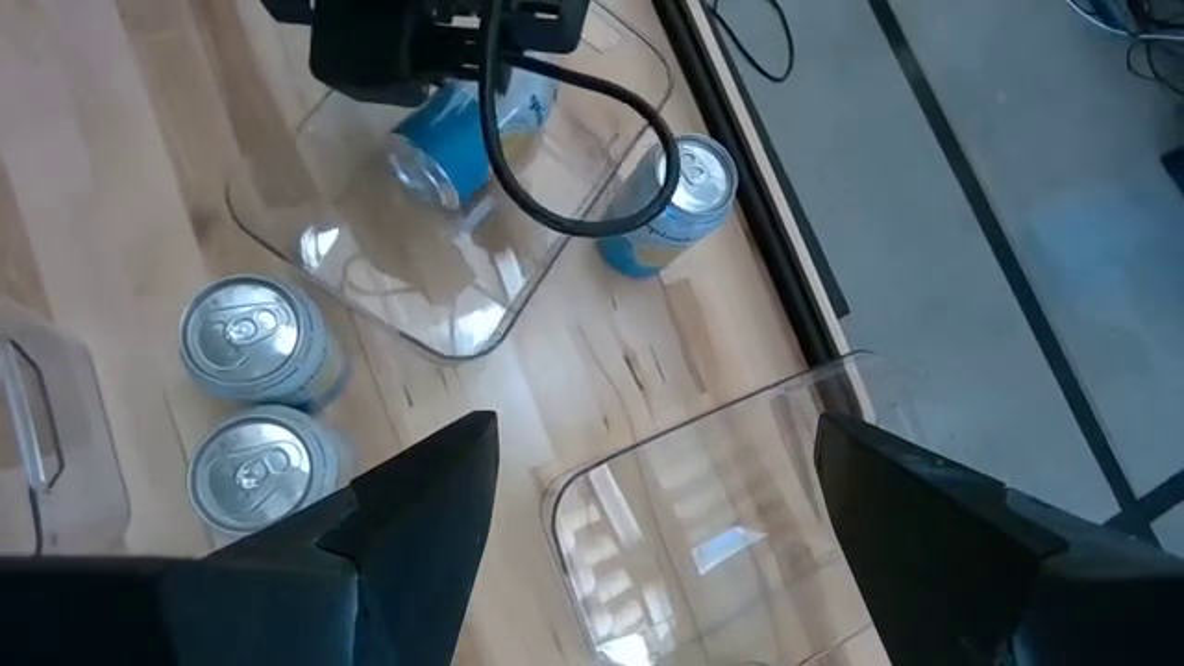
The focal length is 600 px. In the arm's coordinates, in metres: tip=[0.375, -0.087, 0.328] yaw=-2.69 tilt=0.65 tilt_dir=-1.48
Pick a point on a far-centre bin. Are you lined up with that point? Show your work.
Far-centre bin: pixel (430, 332)
Going straight down, the gripper lands at: (492, 472)
Error right in the image ≈ -0.049 m
Error up in the image ≈ 0.097 m
Image right, in the arm's axes = (cos(yaw), sin(yaw)) = (cos(-2.69), sin(-2.69)) = (-0.900, -0.436)
Image up, in the arm's axes = (-sin(yaw), cos(yaw)) = (0.436, -0.900)
Move = error right · image right + error up · image up = -0.049 · (-0.900, -0.436) + 0.097 · (0.436, -0.900) = (0.086, -0.066) m
New position = tip + move = (0.375, -0.087) + (0.086, -0.066) = (0.461, -0.153) m
Distance to move = √(0.086² + (-0.066)²) = 0.108 m
Lined up (within 0.02 m)? 0.108 ≥ 0.02, so no
